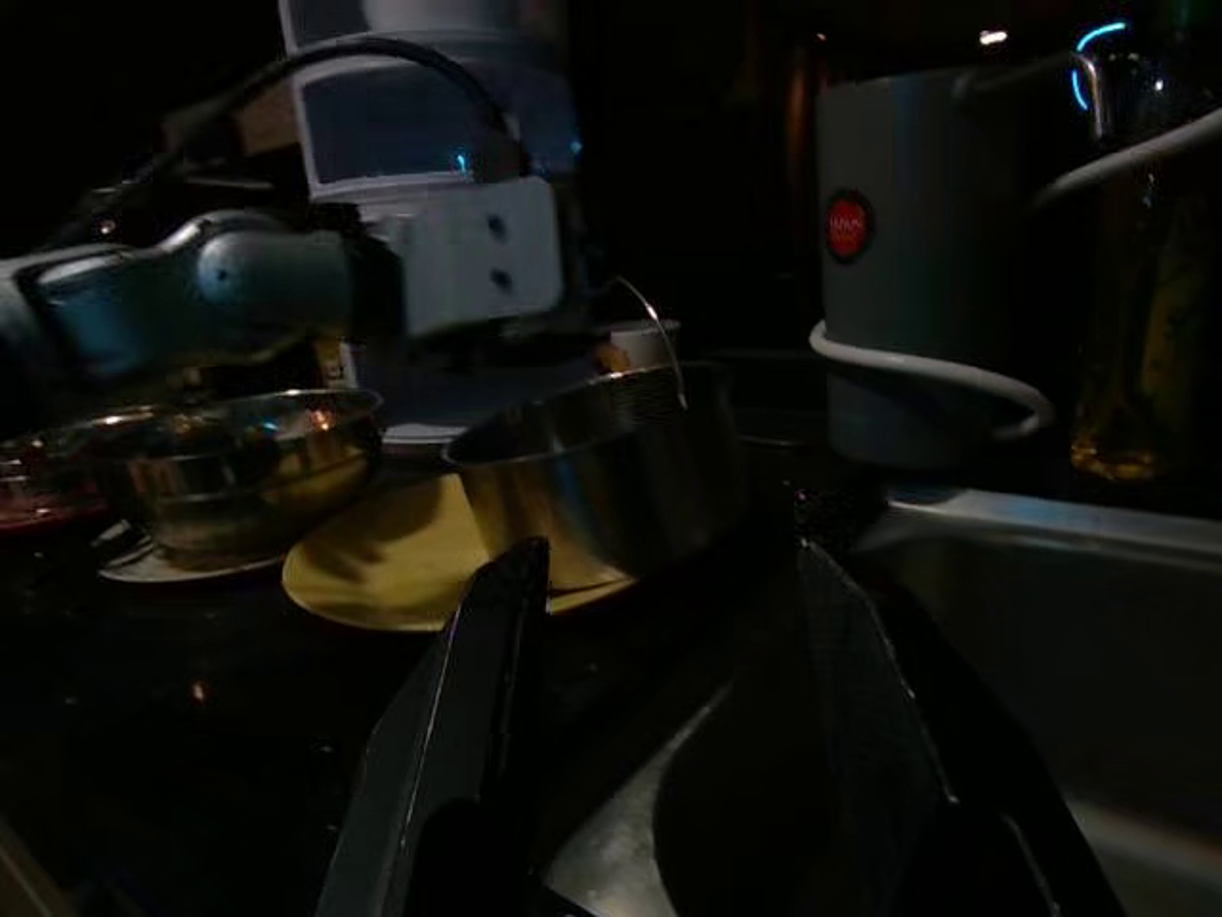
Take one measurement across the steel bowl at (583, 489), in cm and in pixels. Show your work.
Actual size ~ 12.9 cm
Edges: (480, 526), (735, 435)
Size in pixels = sqrt((735 - 480)**2 + (526 - 435)**2) = 271 px
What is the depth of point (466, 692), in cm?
7.5
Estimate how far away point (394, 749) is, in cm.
7.0
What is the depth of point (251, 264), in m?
0.291
